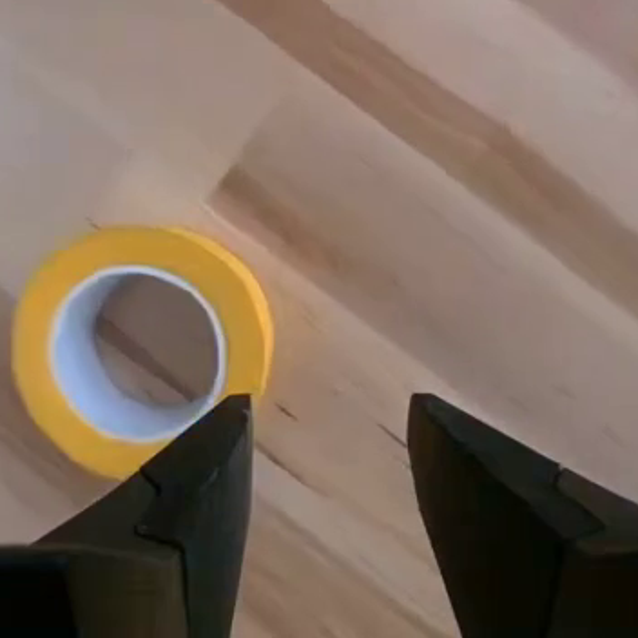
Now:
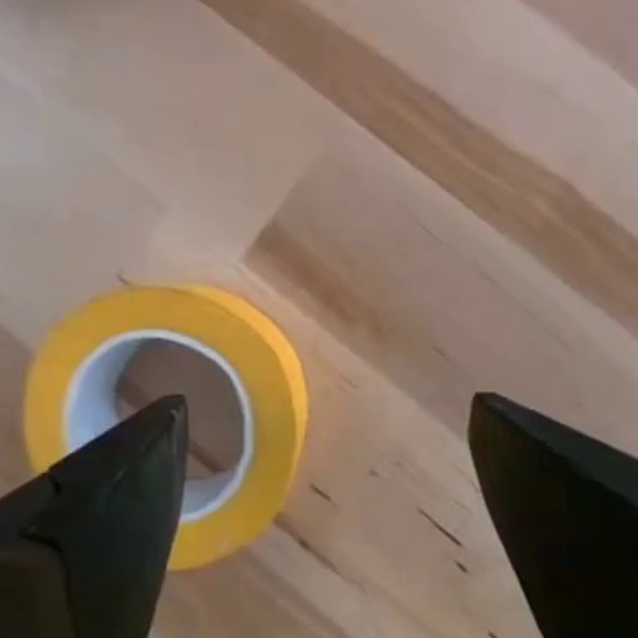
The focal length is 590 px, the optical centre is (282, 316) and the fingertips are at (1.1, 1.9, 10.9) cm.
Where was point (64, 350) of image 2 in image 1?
[44, 293]
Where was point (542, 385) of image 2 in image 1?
[483, 308]
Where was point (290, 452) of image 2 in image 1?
[259, 378]
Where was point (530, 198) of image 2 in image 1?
[467, 138]
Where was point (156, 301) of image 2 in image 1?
[131, 239]
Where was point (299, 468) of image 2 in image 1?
[266, 391]
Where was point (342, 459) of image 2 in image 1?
[304, 381]
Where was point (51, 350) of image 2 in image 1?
[32, 293]
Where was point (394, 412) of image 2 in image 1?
[352, 337]
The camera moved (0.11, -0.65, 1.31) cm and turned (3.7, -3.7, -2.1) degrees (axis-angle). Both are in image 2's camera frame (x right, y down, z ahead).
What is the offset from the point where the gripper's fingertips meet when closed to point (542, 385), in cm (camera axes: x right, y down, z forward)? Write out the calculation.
Same point in image 1: (483, 308)
Lens distortion: small
Without the rotation = (483, 308) rotated by (-3.7, 3.7, 2.1) degrees = (526, 355)
Disparity in y = 355 - 385 = -30 px
Pixels from centre = 355 - 316 = 39 px
Depth = (focal length * move down - pixels from centre * move ahead) / disparity = (590 * (-0.65) - 39 * 1.31) / (-30) = (-383.5 - 51.09) / (-30) = -434.59 / (-30) = 14.5 cm
Right of the camera = (x - centre x) * depth / focal length = (542 - 282) * 14.5 / 590 = 6.4 cm
Down from the camera = (y - centre y) * depth / focal length = (385 - 316) * 14.5 / 590 = 1.7 cm
From the fingertips = (right, down, depth) - fingertips = (6.4, 1.7, 14.5) - (1.1, 1.9, 10.9) = (5.3, -0.2, 3.6) cm
Would the fingertips close on that exact spot? no
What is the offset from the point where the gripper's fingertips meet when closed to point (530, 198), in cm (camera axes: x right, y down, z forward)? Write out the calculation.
Same point in image 1: (467, 138)
Lens distortion: small
Without the rotation = (467, 138) rotated by (-3.7, 3.7, 2.1) degrees = (512, 183)
Disparity in x = 512 - 530 = -18 px
Pixels from centre = 512 - 282 = 230 px
Depth = (focal length * move right - pixels from centre * move ahead) / disparity = (590 * 0.11 - 230 * 1.31) / (-18) = (64.9 - 301.3) / (-18) = -236.4 / (-18) = 13.1 cm
Right of the camera = (x - centre x) * depth / focal length = (530 - 282) * 13.1 / 590 = 5.5 cm
Down from the camera = (y - centre y) * depth / focal length = (198 - 316) * 13.1 / 590 = -2.6 cm
From the fingertips = (right, down, depth) - fingertips = (5.5, -2.6, 13.1) - (1.1, 1.9, 10.9) = (4.4, -4.5, 2.2) cm
Would the fingertips close on that exact spot? no
